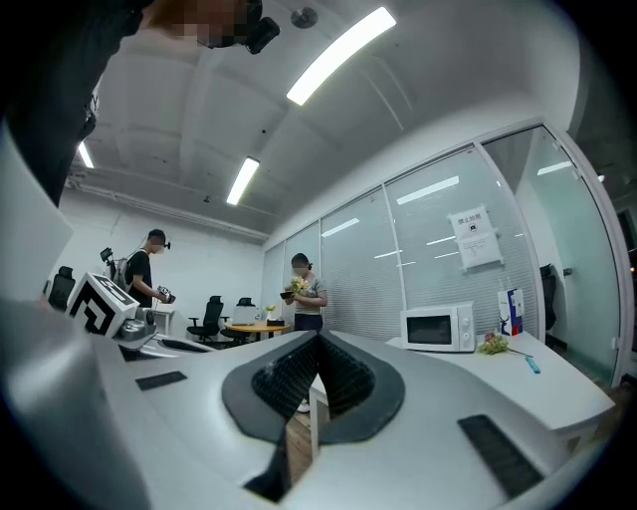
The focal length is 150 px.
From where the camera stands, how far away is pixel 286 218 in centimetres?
324.0

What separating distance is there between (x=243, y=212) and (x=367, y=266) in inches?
139.69

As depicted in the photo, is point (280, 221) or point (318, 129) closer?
point (318, 129)

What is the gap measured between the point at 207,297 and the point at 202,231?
158.0cm

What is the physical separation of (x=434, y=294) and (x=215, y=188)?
4522 mm

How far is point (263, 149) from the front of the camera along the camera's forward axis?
2315 mm

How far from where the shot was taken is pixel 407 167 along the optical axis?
131.9 centimetres

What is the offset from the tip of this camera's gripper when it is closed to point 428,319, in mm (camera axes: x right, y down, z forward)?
(622, 301, 593)

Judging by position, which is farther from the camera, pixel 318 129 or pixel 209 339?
pixel 209 339

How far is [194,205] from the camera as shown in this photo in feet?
9.578

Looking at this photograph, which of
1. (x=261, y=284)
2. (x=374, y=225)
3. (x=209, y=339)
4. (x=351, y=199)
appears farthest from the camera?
(x=261, y=284)

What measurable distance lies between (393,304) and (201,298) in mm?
3616

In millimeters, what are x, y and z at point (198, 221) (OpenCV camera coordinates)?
(-2689, -775, 2803)

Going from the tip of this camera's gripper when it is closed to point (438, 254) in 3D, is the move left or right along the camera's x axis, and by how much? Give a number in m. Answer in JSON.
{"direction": "right", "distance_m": 0.977}

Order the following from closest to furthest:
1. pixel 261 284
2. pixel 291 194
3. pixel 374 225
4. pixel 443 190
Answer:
pixel 443 190, pixel 374 225, pixel 291 194, pixel 261 284

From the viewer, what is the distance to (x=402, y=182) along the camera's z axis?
137.6cm

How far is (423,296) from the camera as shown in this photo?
41.93 inches

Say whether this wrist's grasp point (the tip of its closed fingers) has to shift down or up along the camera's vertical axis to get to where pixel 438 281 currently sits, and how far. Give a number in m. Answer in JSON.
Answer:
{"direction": "down", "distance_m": 0.146}

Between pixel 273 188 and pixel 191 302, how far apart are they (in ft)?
10.258

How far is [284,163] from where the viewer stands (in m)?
2.643

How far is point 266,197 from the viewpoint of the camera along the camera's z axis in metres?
3.516

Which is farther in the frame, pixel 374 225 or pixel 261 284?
pixel 261 284

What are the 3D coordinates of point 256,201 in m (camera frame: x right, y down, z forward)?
(-1.628, -1.421, 3.632)

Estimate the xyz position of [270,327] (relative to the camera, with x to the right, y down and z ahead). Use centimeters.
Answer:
(-66.2, 96.8, 189.0)

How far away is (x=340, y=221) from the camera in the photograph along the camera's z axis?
1965 mm

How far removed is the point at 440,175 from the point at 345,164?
55.89 inches

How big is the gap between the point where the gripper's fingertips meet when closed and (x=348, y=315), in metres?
1.622
